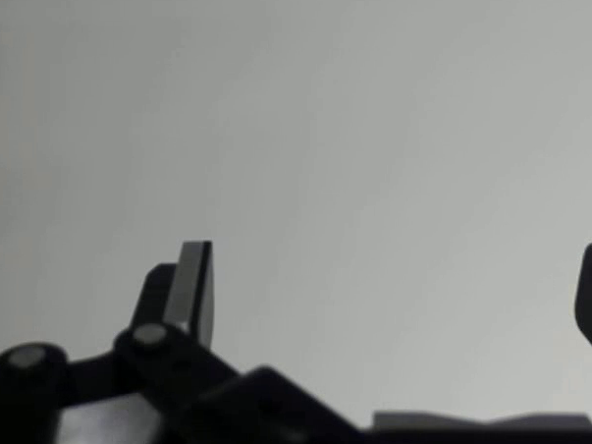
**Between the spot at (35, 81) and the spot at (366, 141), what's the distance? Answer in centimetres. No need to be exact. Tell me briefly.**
Around 24 centimetres.

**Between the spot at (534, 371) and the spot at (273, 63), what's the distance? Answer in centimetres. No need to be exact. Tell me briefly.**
Around 29 centimetres.

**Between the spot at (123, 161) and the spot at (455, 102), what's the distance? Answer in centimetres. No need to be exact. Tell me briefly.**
Around 26 centimetres.

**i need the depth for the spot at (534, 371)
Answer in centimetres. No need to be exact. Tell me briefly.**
49 centimetres, roughly.

